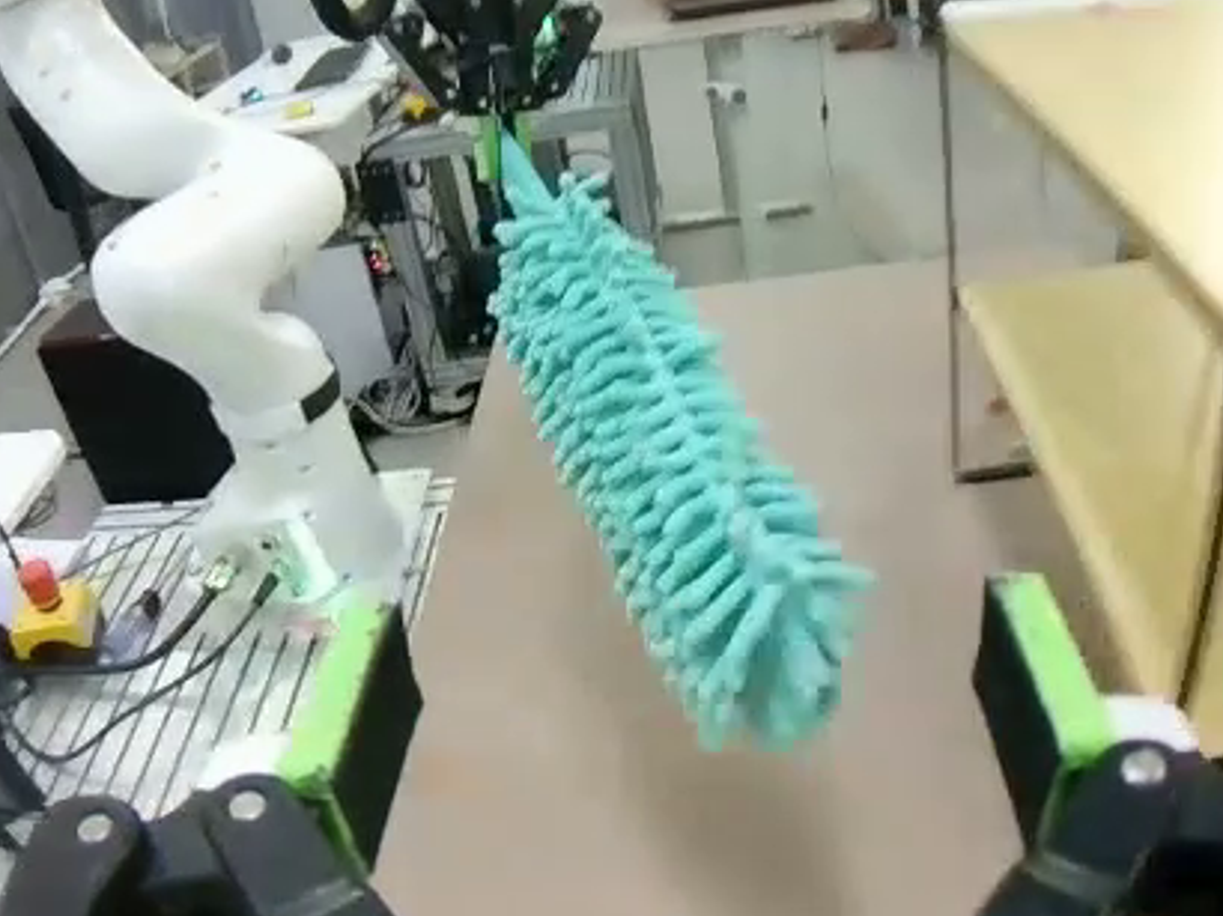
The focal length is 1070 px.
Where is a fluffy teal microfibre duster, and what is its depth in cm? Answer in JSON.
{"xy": [741, 595], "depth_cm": 37.0}
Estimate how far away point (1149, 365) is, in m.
0.572
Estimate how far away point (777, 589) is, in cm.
35.9
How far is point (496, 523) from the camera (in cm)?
80.6
